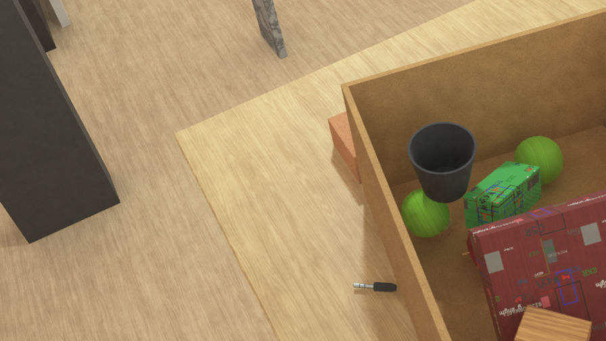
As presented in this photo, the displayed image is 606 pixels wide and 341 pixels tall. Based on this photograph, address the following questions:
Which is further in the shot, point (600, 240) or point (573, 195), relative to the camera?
point (573, 195)

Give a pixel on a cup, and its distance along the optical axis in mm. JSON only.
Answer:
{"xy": [443, 156], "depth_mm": 1089}

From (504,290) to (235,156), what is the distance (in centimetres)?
59.9

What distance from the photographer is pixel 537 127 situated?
1.22 metres

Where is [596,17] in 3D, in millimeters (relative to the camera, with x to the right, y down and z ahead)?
(408, -213, 1094)

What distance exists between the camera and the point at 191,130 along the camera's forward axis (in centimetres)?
144.5

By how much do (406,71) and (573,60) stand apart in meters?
0.25

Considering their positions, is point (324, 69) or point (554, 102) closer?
point (554, 102)

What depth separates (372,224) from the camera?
1.20 m

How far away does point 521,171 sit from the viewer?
3.510ft

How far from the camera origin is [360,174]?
1220 millimetres

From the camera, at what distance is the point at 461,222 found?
115.8cm

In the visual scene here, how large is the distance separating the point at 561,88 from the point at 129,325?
1492 millimetres

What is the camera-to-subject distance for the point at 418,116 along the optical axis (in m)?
1.15

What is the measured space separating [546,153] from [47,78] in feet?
5.12

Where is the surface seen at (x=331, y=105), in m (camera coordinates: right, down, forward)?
(0.052, -0.116, 1.413)

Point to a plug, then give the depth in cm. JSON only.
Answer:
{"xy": [377, 286], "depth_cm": 109.7}

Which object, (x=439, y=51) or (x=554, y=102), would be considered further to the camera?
(x=439, y=51)

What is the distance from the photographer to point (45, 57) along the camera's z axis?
229.1cm

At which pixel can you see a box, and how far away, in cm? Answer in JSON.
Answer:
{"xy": [502, 194], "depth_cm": 102.0}
